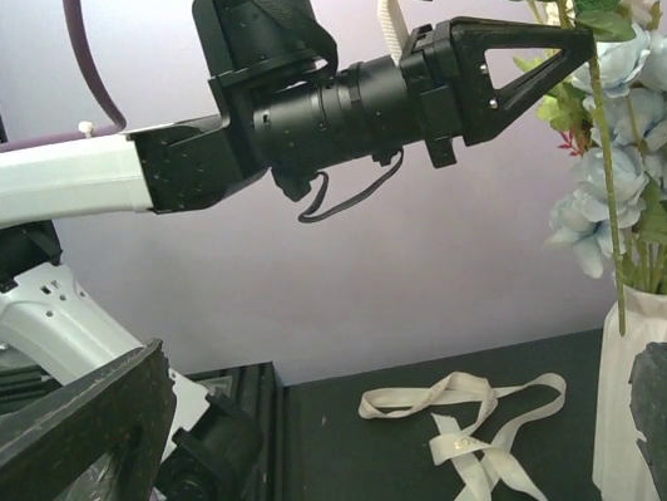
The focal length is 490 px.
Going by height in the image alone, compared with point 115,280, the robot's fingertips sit lower.
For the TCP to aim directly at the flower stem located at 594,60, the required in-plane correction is 11.5 cm to the right and 2.0 cm up.
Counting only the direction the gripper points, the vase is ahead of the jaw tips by 26.5 cm.
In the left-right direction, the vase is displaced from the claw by 22.6 cm to the right.
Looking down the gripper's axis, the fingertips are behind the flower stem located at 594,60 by 22.5 cm.
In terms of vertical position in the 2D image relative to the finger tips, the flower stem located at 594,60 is further up.
